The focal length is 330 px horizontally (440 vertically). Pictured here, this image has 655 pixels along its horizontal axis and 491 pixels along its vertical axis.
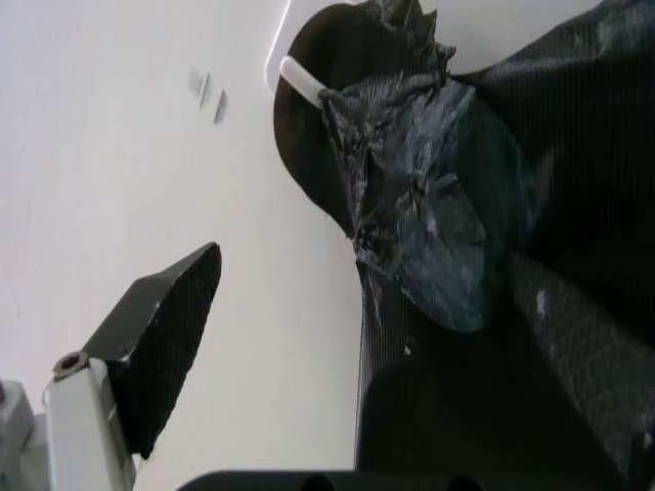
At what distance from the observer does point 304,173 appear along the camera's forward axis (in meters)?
0.140

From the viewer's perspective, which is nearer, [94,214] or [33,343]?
[94,214]

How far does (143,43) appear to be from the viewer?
7.90 inches

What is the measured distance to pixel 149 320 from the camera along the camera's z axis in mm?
81

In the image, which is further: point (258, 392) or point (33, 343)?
point (33, 343)

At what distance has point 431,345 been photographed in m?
0.129

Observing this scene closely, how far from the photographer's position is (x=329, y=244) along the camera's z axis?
180mm

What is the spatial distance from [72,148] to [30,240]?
11.2 cm

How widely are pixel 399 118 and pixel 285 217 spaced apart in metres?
0.091

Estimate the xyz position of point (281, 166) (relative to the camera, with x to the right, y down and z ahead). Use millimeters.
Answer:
(-23, -33, 181)

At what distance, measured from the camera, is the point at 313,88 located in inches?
5.01

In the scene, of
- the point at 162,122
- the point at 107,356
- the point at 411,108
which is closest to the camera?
the point at 107,356

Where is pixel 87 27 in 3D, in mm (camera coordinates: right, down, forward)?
(-154, -108, 215)

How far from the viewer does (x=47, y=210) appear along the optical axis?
0.936ft

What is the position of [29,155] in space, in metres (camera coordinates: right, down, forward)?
(-0.246, -0.058, 0.275)

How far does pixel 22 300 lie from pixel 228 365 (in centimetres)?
26.8

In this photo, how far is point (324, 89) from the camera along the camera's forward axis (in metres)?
0.126

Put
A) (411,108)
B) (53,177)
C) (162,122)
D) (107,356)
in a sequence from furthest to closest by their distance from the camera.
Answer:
(53,177)
(162,122)
(411,108)
(107,356)

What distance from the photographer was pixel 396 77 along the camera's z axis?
11.3cm

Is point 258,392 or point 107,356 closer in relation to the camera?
point 107,356

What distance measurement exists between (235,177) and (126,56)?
95 mm

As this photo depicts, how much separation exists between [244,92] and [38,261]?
0.892 ft

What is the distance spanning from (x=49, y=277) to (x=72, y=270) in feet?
0.127
